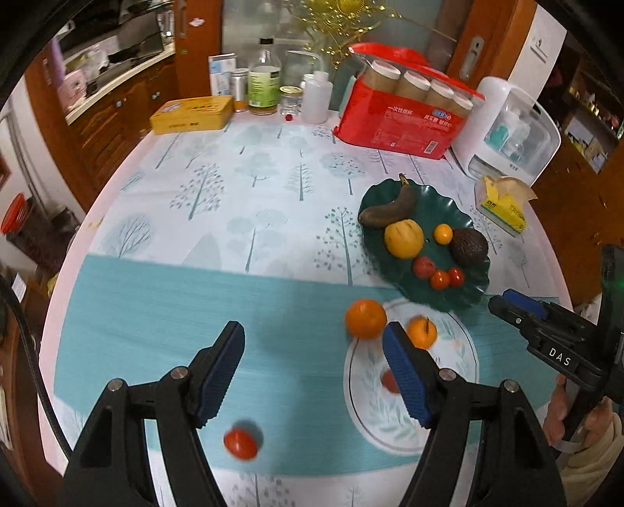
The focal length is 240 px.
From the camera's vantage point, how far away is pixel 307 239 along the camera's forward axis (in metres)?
0.315

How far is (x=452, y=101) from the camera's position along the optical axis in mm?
347

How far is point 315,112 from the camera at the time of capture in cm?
46.0

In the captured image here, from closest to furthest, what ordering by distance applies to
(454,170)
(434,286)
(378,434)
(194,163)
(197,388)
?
1. (197,388)
2. (378,434)
3. (434,286)
4. (194,163)
5. (454,170)

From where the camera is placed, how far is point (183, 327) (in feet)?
0.766

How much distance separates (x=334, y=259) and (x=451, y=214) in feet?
0.803

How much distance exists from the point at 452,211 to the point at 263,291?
1.139ft

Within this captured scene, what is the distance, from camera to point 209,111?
389mm

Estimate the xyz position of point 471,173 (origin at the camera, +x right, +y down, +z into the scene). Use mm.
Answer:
(411, -231, 480)

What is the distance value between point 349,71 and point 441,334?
0.613 m

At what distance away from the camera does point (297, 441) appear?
19.3 centimetres

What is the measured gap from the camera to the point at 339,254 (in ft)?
1.018

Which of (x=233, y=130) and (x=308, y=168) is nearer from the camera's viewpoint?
(x=308, y=168)

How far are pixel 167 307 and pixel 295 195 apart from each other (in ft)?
0.784

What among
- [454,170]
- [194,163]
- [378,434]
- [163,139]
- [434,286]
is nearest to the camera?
[378,434]

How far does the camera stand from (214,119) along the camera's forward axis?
1.329 feet

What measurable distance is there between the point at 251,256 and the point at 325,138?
0.317m

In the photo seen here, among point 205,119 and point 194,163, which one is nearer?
point 194,163

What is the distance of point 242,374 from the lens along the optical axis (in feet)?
0.726

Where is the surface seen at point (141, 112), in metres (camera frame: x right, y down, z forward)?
(-1.117, -1.004, 1.041)

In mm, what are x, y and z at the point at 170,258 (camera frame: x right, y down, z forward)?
(-180, -8, 271)

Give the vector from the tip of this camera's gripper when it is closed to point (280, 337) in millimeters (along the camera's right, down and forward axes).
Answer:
(-32, 44, 116)

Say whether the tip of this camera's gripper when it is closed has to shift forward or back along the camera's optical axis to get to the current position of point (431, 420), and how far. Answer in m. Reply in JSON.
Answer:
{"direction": "back", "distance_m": 0.073}

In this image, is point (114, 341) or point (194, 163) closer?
point (114, 341)

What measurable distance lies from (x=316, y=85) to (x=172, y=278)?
45.5 centimetres

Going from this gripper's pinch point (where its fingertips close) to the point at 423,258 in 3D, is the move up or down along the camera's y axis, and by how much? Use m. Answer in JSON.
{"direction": "up", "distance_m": 0.043}

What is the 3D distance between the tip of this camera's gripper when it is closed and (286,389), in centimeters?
13.1
